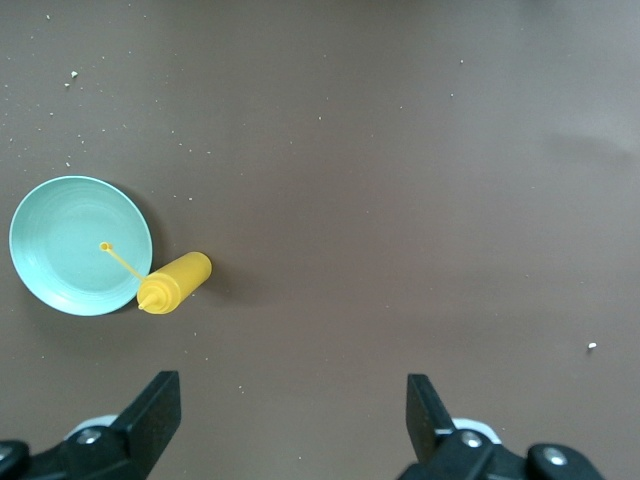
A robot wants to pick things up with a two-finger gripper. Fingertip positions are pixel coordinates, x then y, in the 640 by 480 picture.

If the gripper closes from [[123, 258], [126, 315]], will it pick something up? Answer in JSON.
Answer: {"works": false, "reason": "misses"}

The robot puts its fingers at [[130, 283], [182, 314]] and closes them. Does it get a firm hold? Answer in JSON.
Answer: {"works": true}

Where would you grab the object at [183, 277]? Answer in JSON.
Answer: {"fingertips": [[157, 319], [160, 262]]}

